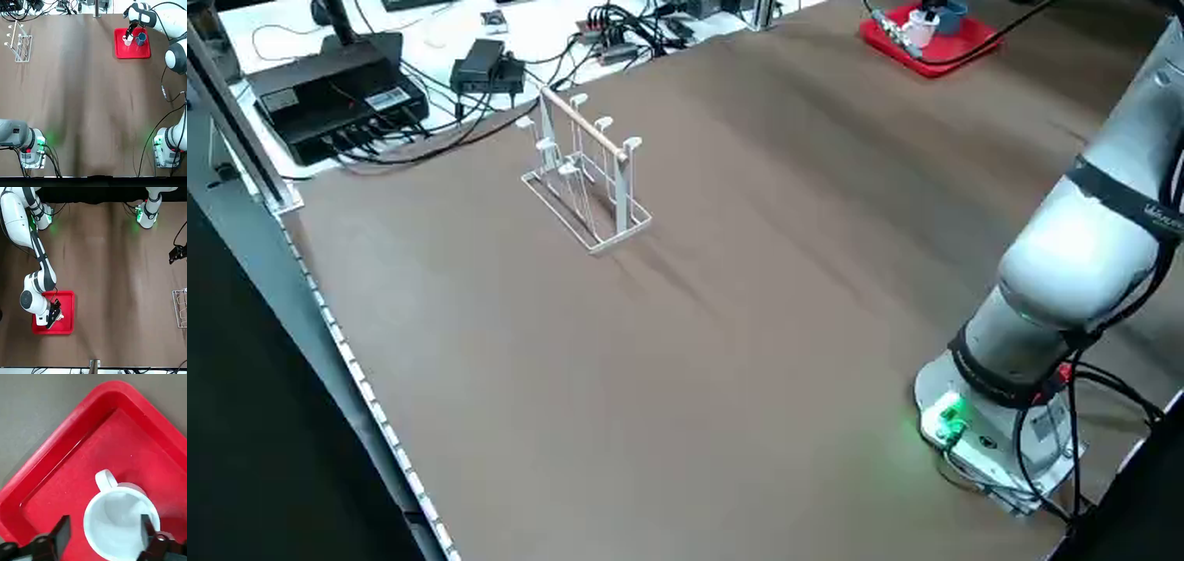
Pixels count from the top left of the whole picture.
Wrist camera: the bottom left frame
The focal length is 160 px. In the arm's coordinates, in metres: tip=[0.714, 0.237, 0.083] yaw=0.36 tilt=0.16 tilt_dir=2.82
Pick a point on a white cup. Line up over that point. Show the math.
White cup: pixel (121, 522)
Spot straight below the gripper: (113, 504)
Error right in the image ≈ 0.010 m
Error up in the image ≈ -0.020 m
Image right, in the arm's axes = (cos(yaw), sin(yaw)) = (cos(0.36), sin(0.36)) = (0.936, 0.352)
Image up, in the arm's axes = (-sin(yaw), cos(yaw)) = (-0.352, 0.936)
Move = error right * image right + error up * image up = 0.010 * (0.936, 0.352) + (-0.020) * (-0.352, 0.936) = (0.016, -0.015) m
New position = tip + move = (0.714, 0.237) + (0.016, -0.015) = (0.730, 0.222) m
Length of the move = sqrt(0.016^2 + (-0.015)^2) = 0.022 m
Lined up to begin with (within 0.02 m)? 0.022 >= 0.02, so no
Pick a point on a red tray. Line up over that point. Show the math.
Red tray: pixel (56, 470)
Spot straight below the gripper: (113, 504)
Error right in the image ≈ -0.088 m
Error up in the image ≈ 0.042 m
Image right, in the arm's axes = (cos(yaw), sin(yaw)) = (cos(0.36), sin(0.36)) = (0.936, 0.352)
Image up, in the arm's axes = (-sin(yaw), cos(yaw)) = (-0.352, 0.936)
Move = error right * image right + error up * image up = -0.088 * (0.936, 0.352) + 0.042 * (-0.352, 0.936) = (-0.097, 0.008) m
New position = tip + move = (0.714, 0.237) + (-0.097, 0.008) = (0.617, 0.245) m
Length of the move = sqrt((-0.097)^2 + 0.008^2) = 0.097 m
Lined up to begin with (within 0.02 m)? 0.097 >= 0.02, so no
